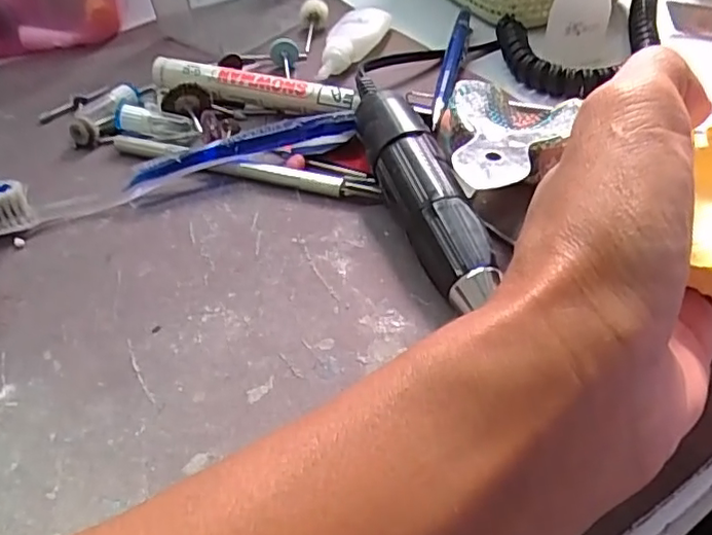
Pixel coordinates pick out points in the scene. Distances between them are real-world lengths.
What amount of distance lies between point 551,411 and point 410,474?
0.031m

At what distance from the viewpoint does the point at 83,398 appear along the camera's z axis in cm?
19.7

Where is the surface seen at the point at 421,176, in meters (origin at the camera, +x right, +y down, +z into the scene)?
(0.025, -0.034, 0.231)

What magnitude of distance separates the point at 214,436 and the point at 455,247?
0.328 feet

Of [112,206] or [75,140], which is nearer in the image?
[112,206]

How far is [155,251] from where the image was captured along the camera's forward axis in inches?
9.71

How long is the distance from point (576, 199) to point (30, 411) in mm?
174

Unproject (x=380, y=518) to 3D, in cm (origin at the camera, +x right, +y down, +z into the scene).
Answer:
(0.4, 4.4, 10.5)

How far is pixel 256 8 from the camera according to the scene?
0.429 m

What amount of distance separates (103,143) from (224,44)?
0.097m

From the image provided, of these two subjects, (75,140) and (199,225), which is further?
(75,140)

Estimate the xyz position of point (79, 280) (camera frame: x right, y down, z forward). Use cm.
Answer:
(-10.6, 0.5, 23.6)

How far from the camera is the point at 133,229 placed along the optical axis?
0.843 ft

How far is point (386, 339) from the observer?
0.688 ft

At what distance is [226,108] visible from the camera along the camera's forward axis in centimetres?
32.0

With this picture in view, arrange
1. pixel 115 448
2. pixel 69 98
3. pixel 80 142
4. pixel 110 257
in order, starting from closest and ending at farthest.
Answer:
1. pixel 115 448
2. pixel 110 257
3. pixel 80 142
4. pixel 69 98

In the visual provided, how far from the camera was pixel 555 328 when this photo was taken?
0.405ft

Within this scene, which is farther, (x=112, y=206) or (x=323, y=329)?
(x=112, y=206)

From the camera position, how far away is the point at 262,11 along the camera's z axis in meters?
0.421

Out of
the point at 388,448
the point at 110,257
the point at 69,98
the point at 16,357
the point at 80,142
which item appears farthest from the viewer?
the point at 69,98

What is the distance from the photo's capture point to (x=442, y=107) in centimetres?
28.6

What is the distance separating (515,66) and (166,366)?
0.242m
